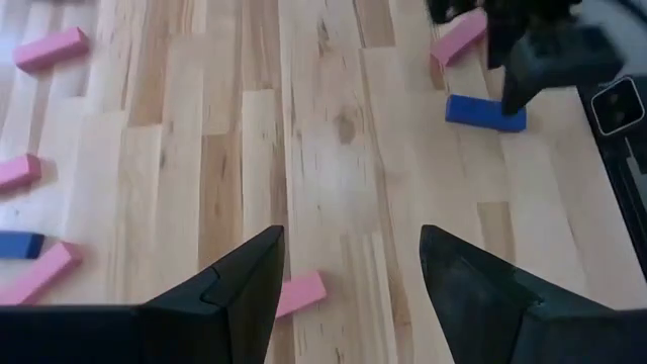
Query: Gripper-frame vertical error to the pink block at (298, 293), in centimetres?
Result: Jog 13.1cm down.
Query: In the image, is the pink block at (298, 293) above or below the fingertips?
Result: The pink block at (298, 293) appears below the fingertips in the image.
